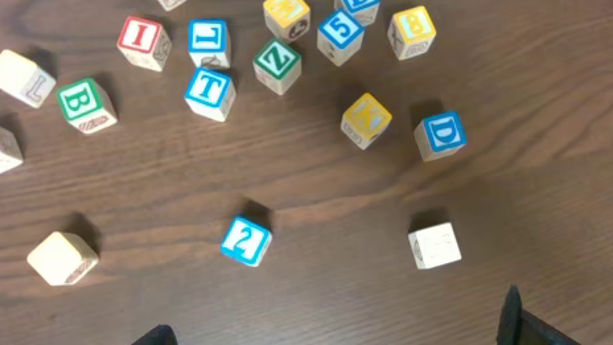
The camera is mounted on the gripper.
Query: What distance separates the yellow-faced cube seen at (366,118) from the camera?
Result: 35.1 cm
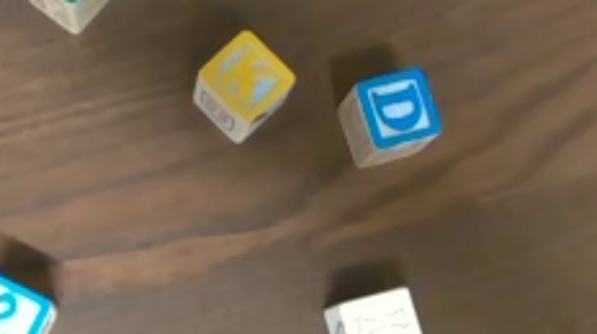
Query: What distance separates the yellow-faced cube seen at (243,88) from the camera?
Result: 34.6 cm
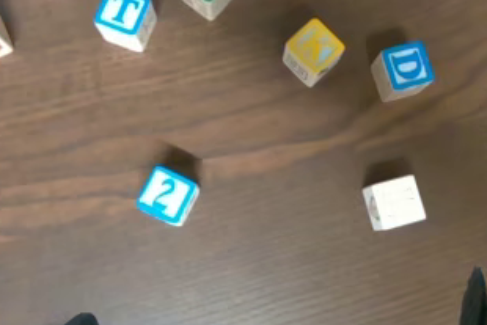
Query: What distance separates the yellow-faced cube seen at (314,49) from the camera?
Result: 34.6 cm
